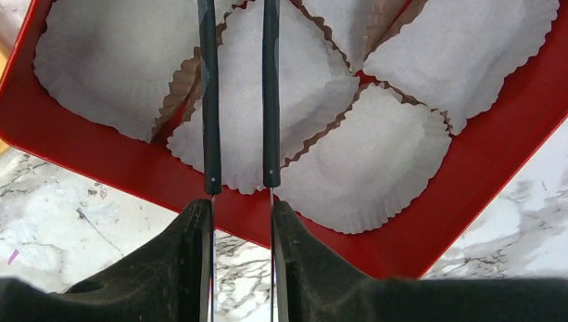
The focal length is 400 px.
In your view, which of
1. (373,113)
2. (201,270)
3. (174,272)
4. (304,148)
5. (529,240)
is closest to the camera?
(174,272)

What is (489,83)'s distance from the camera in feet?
0.678

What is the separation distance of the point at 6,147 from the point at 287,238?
155 mm

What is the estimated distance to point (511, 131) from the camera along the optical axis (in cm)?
19.3

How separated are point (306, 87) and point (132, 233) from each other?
13.1 centimetres

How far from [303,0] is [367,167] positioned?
10.7cm

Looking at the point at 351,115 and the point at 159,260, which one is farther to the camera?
the point at 351,115

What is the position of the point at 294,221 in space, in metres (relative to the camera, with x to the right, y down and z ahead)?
(0.003, 0.018, 0.119)

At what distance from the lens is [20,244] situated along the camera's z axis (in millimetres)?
219

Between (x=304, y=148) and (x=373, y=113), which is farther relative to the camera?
(x=373, y=113)

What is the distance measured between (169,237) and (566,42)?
0.637 feet

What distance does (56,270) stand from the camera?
23.2 cm

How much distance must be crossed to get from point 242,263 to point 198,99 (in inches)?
4.94

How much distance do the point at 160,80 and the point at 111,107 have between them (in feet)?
0.088

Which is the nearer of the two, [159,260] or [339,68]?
[159,260]

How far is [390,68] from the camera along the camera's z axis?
0.200 m

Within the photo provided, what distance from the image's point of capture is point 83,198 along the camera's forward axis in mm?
214

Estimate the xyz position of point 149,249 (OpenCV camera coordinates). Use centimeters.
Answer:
(-3.2, 2.1, 9.5)

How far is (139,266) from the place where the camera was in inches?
3.29

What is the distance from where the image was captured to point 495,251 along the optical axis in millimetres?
304

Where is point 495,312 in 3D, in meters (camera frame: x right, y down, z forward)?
(0.017, 0.012, 0.033)

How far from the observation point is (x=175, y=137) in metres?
0.194

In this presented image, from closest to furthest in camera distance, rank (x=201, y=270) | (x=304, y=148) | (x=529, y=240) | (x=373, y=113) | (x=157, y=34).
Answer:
(x=201, y=270)
(x=157, y=34)
(x=304, y=148)
(x=373, y=113)
(x=529, y=240)
